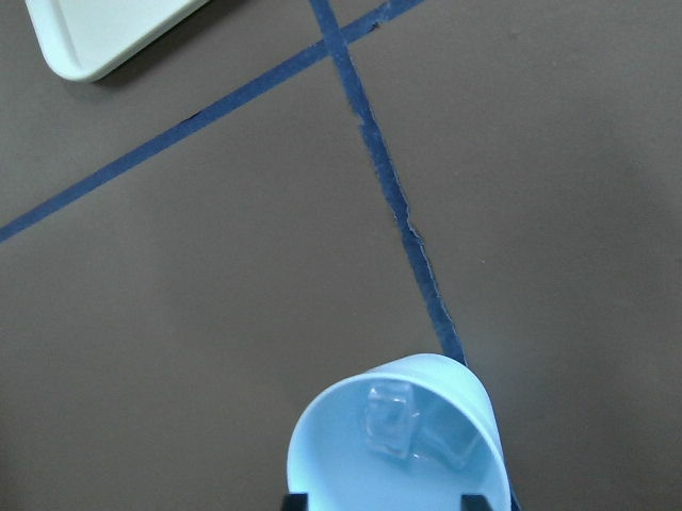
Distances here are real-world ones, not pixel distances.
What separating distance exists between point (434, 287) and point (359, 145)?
8.3 cm

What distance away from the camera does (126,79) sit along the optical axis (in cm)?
30.8

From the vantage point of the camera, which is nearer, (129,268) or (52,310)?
(129,268)

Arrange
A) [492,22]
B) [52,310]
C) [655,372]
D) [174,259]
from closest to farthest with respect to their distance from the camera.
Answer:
[655,372]
[492,22]
[174,259]
[52,310]

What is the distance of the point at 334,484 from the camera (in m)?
0.20

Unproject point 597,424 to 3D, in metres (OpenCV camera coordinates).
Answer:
(0.114, 0.076, 0.220)

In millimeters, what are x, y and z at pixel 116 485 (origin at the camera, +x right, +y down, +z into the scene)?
(-145, 149, 316)

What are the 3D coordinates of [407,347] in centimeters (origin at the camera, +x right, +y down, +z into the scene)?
(3.3, 4.7, 24.9)

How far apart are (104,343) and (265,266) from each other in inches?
5.04

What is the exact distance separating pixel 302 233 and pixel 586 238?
0.14 metres

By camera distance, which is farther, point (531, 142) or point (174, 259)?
point (174, 259)

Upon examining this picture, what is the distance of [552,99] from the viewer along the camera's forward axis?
22.4 centimetres

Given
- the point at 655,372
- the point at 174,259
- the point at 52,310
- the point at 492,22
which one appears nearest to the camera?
the point at 655,372

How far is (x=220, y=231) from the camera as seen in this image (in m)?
0.29

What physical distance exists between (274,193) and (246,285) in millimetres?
55

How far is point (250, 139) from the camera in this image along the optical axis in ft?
0.91

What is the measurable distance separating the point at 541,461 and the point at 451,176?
141mm

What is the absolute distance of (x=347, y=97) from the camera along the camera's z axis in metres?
0.26

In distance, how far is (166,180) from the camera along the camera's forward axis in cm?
29.9

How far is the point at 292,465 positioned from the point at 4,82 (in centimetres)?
34.0

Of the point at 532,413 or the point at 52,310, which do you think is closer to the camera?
the point at 532,413

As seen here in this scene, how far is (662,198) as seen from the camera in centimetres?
21.0

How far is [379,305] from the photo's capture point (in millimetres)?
254
